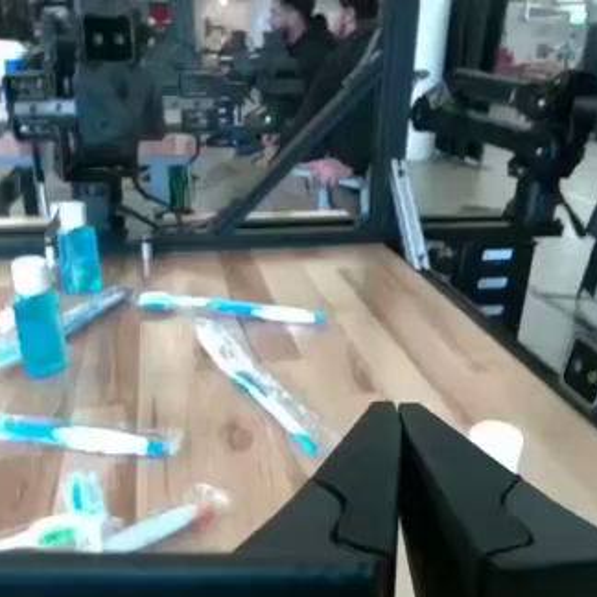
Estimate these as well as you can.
- The gripper must shift which way to line up with the small blue bottle at (x=37, y=303), left or right?
- Left.
- Question for the scene: gripper goes 500 millimeters ahead in its facing direction — is the small blue bottle at (x=37, y=303) still beyond it? (yes/no)
- No.
